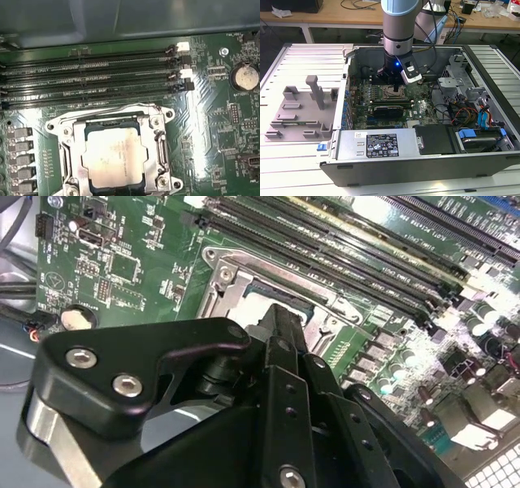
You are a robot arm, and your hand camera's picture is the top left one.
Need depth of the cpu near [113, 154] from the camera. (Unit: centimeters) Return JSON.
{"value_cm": 19.6}
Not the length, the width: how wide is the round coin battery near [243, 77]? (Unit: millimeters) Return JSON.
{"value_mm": 24}
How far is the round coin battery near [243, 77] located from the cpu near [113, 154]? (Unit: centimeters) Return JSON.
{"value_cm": 12.3}
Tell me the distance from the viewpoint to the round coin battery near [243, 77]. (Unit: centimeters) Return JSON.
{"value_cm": 20.8}
